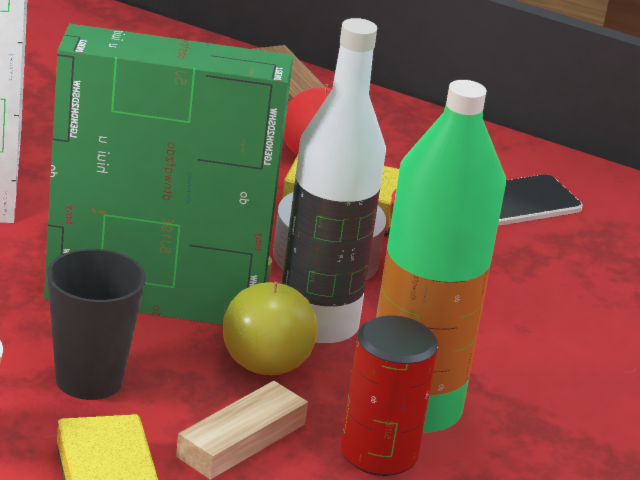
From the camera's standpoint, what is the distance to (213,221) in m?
1.81

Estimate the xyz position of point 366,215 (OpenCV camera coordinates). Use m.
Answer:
(0.041, -0.022, 1.807)

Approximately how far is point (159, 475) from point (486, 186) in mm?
355

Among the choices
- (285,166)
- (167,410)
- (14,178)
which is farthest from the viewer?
(285,166)

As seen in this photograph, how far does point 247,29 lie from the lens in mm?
2406

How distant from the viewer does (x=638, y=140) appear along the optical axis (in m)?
2.24

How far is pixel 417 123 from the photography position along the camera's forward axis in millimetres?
2251

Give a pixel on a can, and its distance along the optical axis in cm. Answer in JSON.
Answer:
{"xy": [388, 395], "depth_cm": 166.0}

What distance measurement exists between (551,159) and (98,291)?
2.111 feet

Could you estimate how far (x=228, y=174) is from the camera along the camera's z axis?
1.79m

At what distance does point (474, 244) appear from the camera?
5.488ft

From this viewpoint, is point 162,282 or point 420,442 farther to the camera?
point 162,282

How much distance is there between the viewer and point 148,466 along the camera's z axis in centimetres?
163.3

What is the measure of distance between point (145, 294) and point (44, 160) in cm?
28.9

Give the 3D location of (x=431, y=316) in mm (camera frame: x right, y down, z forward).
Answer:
(93, 64, 1702)

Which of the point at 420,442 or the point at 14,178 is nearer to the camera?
the point at 420,442

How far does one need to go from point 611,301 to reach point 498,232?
15.0 cm

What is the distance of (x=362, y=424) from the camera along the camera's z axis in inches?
66.28
